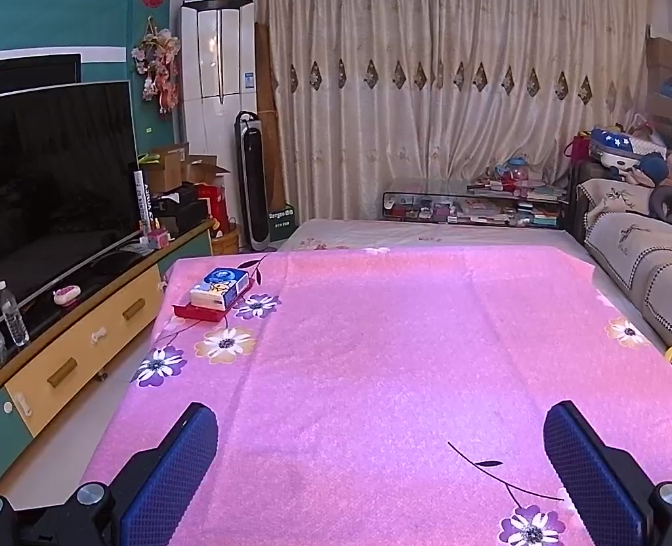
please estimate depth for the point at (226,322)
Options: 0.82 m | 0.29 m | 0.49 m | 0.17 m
0.49 m
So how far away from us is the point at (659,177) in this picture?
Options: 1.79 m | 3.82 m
1.79 m
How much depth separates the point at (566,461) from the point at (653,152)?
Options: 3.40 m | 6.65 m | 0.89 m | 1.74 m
1.74 m
